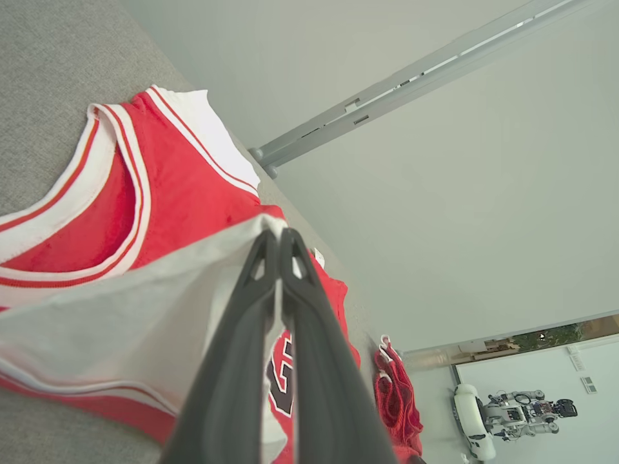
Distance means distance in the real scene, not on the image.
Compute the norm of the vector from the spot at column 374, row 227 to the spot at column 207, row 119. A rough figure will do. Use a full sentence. A string stretched from the spot at column 374, row 227 to the spot at column 207, row 119 would measure 70 centimetres.
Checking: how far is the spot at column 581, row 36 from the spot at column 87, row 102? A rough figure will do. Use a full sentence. The actual distance between the spot at column 581, row 36 and the spot at column 87, row 102 is close to 79 centimetres.
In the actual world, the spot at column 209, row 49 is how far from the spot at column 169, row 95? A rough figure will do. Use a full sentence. The actual distance between the spot at column 209, row 49 and the spot at column 169, row 95 is close to 39 centimetres.
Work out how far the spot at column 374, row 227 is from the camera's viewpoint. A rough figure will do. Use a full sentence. The spot at column 374, row 227 is at a depth of 96 centimetres.
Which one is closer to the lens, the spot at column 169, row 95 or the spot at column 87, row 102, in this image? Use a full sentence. Of the spot at column 169, row 95 and the spot at column 87, row 102, the lower depth value goes to the spot at column 87, row 102.
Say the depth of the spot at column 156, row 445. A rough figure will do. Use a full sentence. The distance from the camera to the spot at column 156, row 445 is 18 centimetres.
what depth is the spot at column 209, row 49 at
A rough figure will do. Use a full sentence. The distance between the lens and the spot at column 209, row 49 is 59 centimetres.
